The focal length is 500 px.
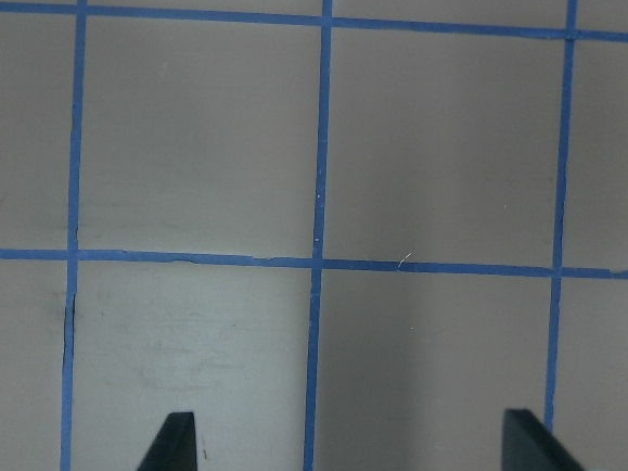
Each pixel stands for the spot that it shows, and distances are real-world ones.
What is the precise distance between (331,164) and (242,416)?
26.7 centimetres

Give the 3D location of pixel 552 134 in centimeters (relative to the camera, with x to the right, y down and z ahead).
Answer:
(24.0, -10.2, 50.7)

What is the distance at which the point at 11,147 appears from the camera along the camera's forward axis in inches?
19.29

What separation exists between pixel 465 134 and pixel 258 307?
0.270 metres

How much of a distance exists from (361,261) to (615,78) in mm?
315

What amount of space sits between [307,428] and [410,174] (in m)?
0.274

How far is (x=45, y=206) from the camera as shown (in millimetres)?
492

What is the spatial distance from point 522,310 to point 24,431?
0.512 meters

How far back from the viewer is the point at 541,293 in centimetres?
50.8

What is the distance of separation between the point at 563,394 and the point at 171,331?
0.400 meters

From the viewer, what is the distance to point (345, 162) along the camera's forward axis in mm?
501

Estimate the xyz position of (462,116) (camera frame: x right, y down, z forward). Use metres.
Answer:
(0.148, -0.119, 0.504)

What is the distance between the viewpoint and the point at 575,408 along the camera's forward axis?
0.510 metres

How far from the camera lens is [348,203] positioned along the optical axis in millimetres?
501

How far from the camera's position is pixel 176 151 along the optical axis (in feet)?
1.626

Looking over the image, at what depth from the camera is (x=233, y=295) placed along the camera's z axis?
1.635 ft

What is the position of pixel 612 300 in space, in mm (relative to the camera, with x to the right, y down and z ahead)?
(302, 65, 510)

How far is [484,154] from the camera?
50.5 cm
